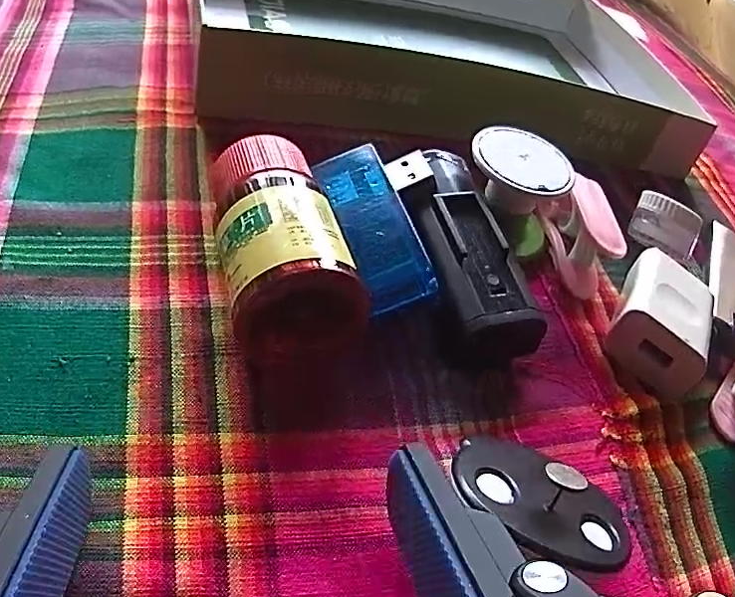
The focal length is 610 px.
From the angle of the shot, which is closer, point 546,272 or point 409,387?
point 409,387

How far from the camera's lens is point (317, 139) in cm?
21.4

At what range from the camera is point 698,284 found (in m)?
0.192

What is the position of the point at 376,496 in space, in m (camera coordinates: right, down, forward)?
(0.003, 0.044, 0.134)

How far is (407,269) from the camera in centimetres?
15.7

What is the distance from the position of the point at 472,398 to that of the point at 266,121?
4.80 inches

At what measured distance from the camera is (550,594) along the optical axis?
0.075 m

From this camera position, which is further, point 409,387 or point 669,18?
point 669,18

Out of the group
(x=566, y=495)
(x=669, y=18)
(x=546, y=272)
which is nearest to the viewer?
(x=566, y=495)

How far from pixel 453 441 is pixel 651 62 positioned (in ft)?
0.861

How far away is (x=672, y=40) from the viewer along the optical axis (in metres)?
0.490

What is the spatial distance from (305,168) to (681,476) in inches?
5.49

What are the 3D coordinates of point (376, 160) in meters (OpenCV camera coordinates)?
(0.004, -0.040, 0.178)

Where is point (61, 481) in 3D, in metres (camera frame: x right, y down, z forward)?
(-0.052, 0.032, 0.093)

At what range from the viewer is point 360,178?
176 mm

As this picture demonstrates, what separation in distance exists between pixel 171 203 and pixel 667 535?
173 mm

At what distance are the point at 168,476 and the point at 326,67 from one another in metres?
0.144

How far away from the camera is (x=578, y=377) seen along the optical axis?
0.570 feet

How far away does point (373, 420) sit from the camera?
146 millimetres

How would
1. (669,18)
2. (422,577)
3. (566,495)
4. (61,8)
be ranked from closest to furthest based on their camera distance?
(422,577) < (566,495) < (61,8) < (669,18)

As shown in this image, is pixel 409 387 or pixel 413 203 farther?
pixel 413 203

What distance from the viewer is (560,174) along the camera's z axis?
0.183 metres
